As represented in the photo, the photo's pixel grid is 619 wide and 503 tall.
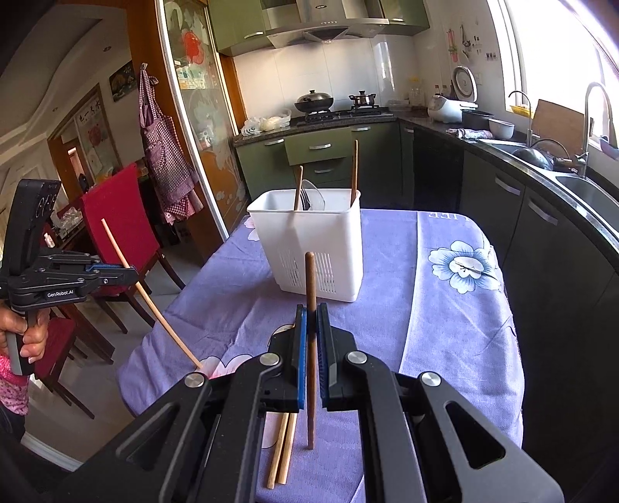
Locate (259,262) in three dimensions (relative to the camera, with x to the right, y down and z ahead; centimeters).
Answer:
(-9.6, 1.5, 47.3)

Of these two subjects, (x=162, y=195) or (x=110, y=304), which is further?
(x=110, y=304)

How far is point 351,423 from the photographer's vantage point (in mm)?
210

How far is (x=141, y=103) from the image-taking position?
0.90m

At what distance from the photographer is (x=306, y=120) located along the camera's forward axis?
1715mm

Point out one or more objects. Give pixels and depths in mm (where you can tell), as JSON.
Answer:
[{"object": "red chair", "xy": [119, 216], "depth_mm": 937}, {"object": "darker chopstick", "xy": [310, 293]}]

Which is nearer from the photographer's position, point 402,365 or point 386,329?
point 402,365

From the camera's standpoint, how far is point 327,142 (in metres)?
1.52

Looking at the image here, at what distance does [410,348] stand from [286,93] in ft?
7.41

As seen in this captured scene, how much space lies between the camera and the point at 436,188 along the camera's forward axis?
1.18 meters

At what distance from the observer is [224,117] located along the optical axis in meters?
1.55

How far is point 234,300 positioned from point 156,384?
0.673 feet

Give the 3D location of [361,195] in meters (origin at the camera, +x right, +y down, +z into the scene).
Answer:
(0.443, -0.489, 1.885)

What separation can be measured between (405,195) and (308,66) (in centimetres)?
146.8

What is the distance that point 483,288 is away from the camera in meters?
0.30

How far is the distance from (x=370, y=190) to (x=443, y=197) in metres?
0.81

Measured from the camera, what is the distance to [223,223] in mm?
1406

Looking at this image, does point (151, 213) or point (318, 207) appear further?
point (151, 213)
